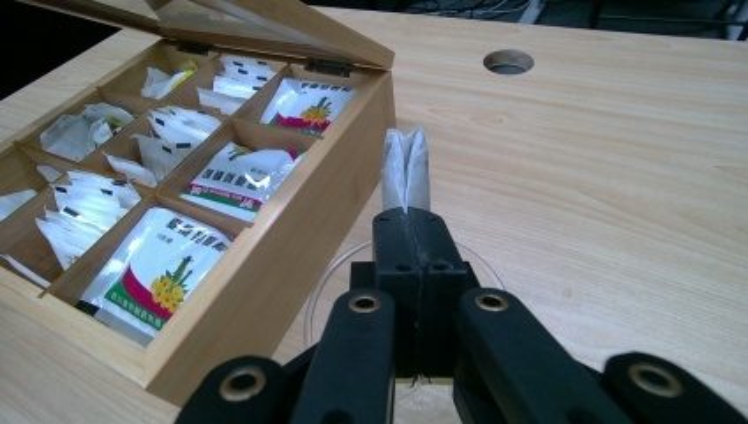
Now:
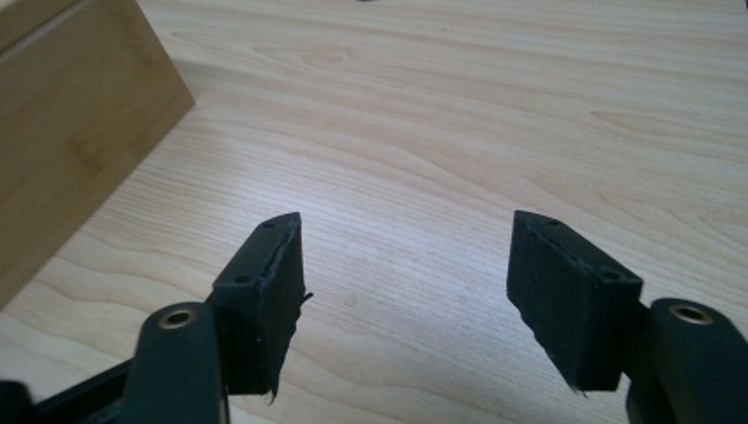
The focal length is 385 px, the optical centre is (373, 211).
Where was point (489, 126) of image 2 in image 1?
[636, 174]
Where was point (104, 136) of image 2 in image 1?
[365, 175]
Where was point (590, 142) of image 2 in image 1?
[720, 188]
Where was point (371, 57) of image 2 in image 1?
[527, 119]
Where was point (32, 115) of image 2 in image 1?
[347, 161]
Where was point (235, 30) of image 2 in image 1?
[409, 95]
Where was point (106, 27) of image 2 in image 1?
[380, 102]
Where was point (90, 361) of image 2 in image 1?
hidden
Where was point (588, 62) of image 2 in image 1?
[704, 128]
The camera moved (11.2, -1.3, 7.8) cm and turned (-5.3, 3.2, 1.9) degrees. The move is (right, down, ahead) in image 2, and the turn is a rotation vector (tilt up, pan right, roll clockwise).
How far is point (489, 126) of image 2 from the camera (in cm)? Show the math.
In image 1: (636, 174)
Lens distortion: small
Without the rotation = (636, 174) rotated by (5.3, -3.2, -1.9) degrees = (607, 131)
Shift in x = 607 − 489 = 118 px
Pixels from centre = 607 − 373 = 234 px
Depth = (focal length × move right − pixels from centre × move ahead) / shift = (385 × 11.2 − 234 × 7.8) / 118 = (4312 − 1825.2) / 118 = 2486.8 / 118 = 21.1 cm
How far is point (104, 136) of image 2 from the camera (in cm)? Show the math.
In image 1: (365, 175)
Lens distortion: small
Without the rotation = (365, 175) rotated by (5.3, -3.2, -1.9) degrees = (341, 139)
Shift in x = 341 − 104 = 237 px
Pixels from centre = 341 − 373 = -32 px
Depth = (focal length × move right − pixels from centre × move ahead) / shift = (385 × 11.2 − (-32) × 7.8) / 237 = (4312 − (-249.6)) / 237 = 4561.6 / 237 = 19.2 cm
